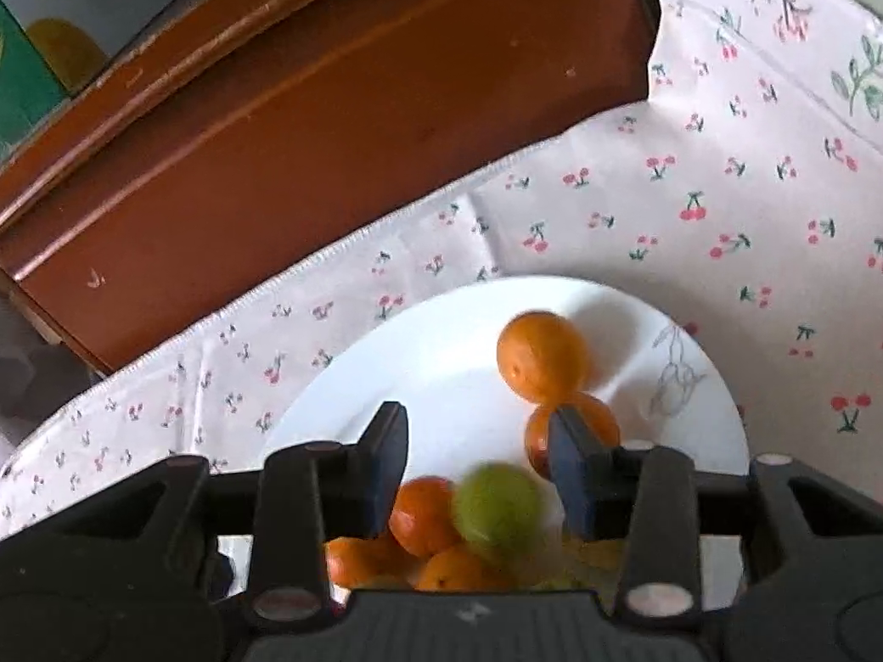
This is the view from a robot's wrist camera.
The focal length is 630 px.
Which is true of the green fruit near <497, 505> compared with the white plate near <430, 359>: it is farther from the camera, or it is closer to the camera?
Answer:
closer
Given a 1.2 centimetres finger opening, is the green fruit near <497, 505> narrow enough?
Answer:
nope
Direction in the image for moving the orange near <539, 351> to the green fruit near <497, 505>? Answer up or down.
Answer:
down
